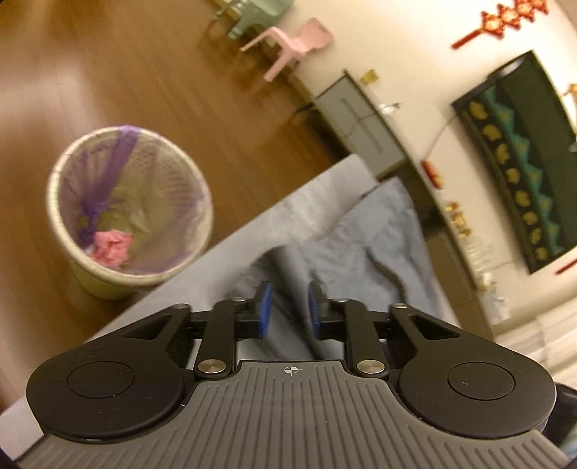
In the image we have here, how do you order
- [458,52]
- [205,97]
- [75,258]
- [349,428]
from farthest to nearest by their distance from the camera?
[458,52], [205,97], [75,258], [349,428]

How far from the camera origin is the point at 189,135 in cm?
92.2

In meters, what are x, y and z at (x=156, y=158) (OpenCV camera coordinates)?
(-0.263, -0.131, 0.450)

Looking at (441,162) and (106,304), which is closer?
(106,304)

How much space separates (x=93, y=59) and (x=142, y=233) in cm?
86.1

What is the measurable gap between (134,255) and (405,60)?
6.502ft

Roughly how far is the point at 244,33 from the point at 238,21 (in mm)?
189

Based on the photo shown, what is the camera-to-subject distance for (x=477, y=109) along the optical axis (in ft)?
4.41

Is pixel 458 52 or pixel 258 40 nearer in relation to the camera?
pixel 458 52

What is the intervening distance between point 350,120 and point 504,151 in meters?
1.10

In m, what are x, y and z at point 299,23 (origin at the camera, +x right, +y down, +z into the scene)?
(0.035, -1.675, 1.735)

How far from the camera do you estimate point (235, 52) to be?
1547 millimetres

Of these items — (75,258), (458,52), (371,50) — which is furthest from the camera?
(371,50)

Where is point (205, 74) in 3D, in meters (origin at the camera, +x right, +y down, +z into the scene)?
(-0.472, -0.803, 1.179)

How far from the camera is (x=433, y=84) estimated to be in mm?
1515

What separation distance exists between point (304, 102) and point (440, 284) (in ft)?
5.44

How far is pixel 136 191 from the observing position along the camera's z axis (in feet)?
1.59

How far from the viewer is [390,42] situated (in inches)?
59.89

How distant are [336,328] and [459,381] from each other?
0.162ft

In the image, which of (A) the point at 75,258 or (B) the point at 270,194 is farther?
(B) the point at 270,194

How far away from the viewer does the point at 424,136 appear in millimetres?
1694

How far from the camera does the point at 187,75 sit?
3.506 feet

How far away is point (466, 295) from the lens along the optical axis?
5.126 ft
